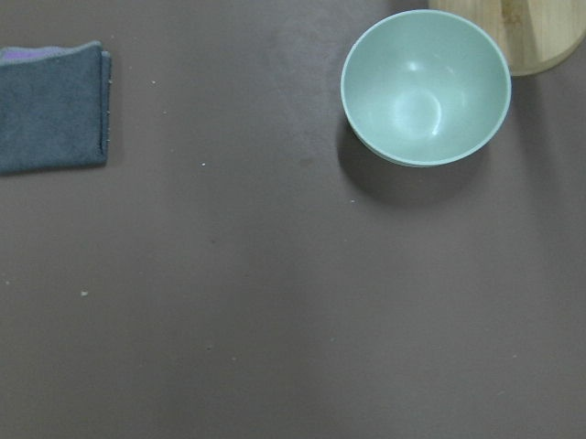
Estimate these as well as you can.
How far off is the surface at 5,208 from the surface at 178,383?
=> 0.240 meters
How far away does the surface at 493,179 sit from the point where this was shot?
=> 0.377 meters
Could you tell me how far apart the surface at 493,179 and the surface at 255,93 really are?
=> 0.234 meters
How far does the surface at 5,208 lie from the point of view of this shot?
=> 0.409 meters
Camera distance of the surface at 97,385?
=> 0.374 meters
